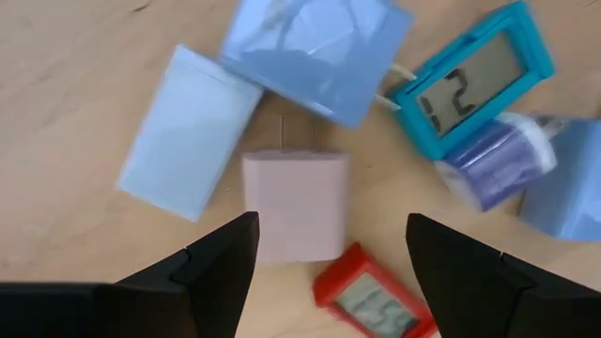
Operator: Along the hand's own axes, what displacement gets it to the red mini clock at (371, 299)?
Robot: Measured from the fingertips in the gripper frame, the red mini clock at (371, 299) lies 1.0 in to the right, 2.6 in down and 1.3 in forward.
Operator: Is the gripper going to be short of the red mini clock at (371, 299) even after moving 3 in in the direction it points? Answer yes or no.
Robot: no
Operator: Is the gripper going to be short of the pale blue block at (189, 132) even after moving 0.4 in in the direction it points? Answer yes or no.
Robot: yes
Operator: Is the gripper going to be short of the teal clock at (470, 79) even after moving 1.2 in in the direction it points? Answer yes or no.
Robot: yes
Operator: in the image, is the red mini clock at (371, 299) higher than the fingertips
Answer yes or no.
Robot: No.
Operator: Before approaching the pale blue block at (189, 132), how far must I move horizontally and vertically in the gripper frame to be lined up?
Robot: The gripper should go 2.2 in to the left and 1.1 in up.
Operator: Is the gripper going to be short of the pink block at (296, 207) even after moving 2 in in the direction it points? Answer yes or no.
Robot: no
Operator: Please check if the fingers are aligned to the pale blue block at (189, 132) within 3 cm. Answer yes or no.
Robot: no
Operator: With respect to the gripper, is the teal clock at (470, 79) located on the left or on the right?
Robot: It's right for the teal clock at (470, 79).
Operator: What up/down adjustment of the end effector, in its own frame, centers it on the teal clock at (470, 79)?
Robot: The TCP, moving up or down in the gripper's frame to center on the teal clock at (470, 79), needs to go 1.9 in up.
